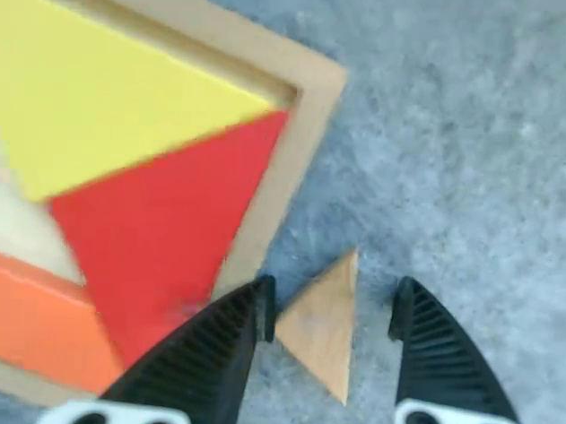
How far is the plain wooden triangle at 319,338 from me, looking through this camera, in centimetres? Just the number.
11.6

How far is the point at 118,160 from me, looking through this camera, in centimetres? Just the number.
10.4

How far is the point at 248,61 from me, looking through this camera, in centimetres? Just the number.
10.1

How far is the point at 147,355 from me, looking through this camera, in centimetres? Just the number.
8.9

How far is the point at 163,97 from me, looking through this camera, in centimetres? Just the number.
10.2

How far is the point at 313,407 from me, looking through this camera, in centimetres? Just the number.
13.0

